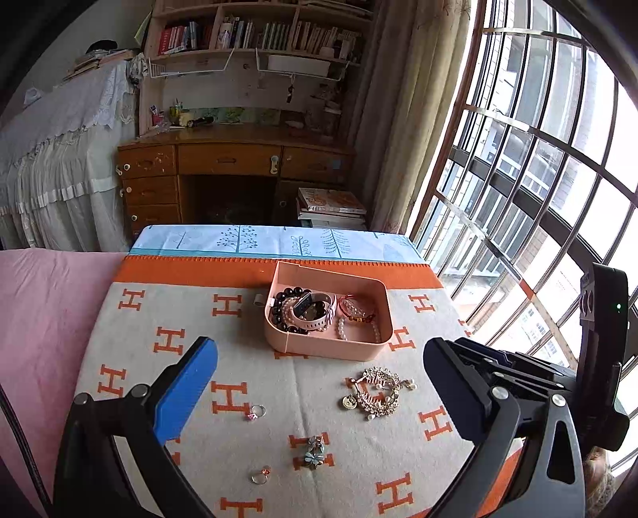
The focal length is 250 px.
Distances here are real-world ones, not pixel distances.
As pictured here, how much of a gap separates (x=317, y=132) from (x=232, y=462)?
55.84 inches

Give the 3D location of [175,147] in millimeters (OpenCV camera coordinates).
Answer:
(-633, -546, 857)

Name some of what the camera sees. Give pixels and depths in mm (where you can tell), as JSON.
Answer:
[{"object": "blanket", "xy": [229, 362], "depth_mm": 286}, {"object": "flower brooch", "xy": [314, 452], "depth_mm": 212}, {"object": "pink-stone ring", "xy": [256, 411]}, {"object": "gold pearl brooch", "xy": [377, 393], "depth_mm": 288}, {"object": "orange-stone ring", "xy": [261, 475]}, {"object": "pink tray", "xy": [361, 349], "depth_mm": 301}]

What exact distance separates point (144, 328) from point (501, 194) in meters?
0.936

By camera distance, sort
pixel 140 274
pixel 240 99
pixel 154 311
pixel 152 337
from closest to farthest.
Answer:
pixel 152 337 → pixel 154 311 → pixel 140 274 → pixel 240 99

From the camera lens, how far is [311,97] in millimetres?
1211

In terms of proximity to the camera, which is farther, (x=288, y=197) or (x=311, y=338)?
(x=288, y=197)

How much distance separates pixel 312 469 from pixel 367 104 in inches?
49.56

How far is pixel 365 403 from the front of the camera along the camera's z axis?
10.66 inches

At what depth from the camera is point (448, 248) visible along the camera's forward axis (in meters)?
0.893

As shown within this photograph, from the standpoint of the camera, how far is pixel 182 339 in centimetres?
29.2

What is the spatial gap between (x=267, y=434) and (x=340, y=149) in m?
1.091

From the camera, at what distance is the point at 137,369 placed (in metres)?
0.239

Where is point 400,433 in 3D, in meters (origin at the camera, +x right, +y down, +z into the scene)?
(0.104, 0.205, 0.245)

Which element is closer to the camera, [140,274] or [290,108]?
[140,274]

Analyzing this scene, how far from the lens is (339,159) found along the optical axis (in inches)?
41.10

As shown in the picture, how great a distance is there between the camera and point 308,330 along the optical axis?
1.094ft

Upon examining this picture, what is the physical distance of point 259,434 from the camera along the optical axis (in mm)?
224
